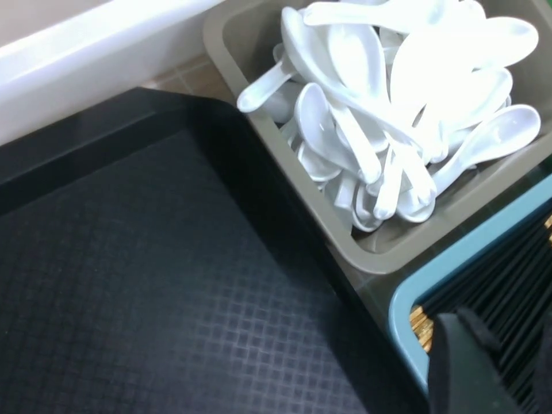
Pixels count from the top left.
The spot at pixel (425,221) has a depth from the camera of 39.6 centimetres.
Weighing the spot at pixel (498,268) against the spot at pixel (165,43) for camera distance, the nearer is the spot at pixel (165,43).
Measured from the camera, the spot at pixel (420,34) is 41.8 centimetres away.
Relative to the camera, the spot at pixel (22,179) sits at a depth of 38.9 centimetres.
